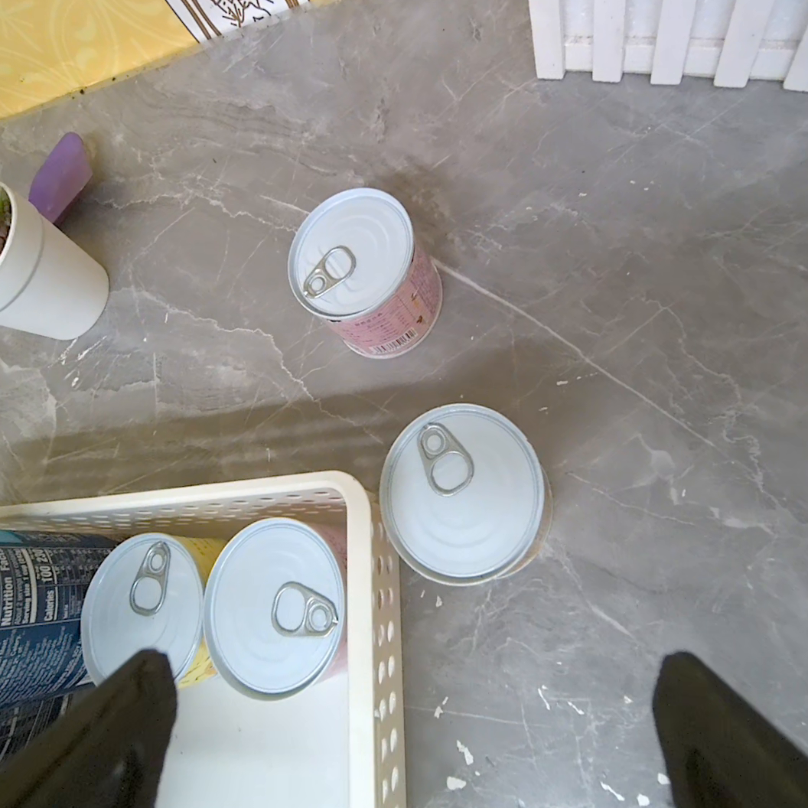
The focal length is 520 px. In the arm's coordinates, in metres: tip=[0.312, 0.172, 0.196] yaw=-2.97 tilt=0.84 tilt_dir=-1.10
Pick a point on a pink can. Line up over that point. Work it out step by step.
Pink can: at (366, 281)
Going straight down, the gripper lands at: (520, 612)
Error right in the image ≈ -0.065 m
Error up in the image ≈ 0.158 m
Image right, in the arm's axes = (cos(yaw), sin(yaw)) = (cos(-2.97), sin(-2.97)) = (-0.985, -0.171)
Image up, in the arm's axes = (-sin(yaw), cos(yaw)) = (0.171, -0.985)
Move = error right × image right + error up × image up = -0.065 × (-0.985, -0.171) + 0.158 × (0.171, -0.985) = (0.091, -0.145) m
Goal = tip + move = (0.312, 0.172) + (0.091, -0.145) = (0.403, 0.027) m
Length of the move = √(0.091² + (-0.145)²) = 0.171 m
Lined up to begin with (within 0.02 m)? 0.171 ≥ 0.02, so no
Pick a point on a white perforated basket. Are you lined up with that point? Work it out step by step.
White perforated basket: at (304, 756)
Going straight down, the gripper lands at: (520, 612)
Error right in the image ≈ -0.120 m
Error up in the image ≈ -0.071 m
Image right, in the arm's axes = (cos(yaw), sin(yaw)) = (cos(-2.97), sin(-2.97)) = (-0.985, -0.171)
Image up, in the arm's axes = (-sin(yaw), cos(yaw)) = (0.171, -0.985)
Move = error right × image right + error up × image up = -0.120 × (-0.985, -0.171) + (-0.071) × (0.171, -0.985) = (0.106, 0.090) m
Goal = tip + move = (0.312, 0.172) + (0.106, 0.090) = (0.418, 0.262) m
Length of the move = √(0.106² + 0.090²) = 0.139 m
Lined up (within 0.02 m)? 0.139 ≥ 0.02, so no
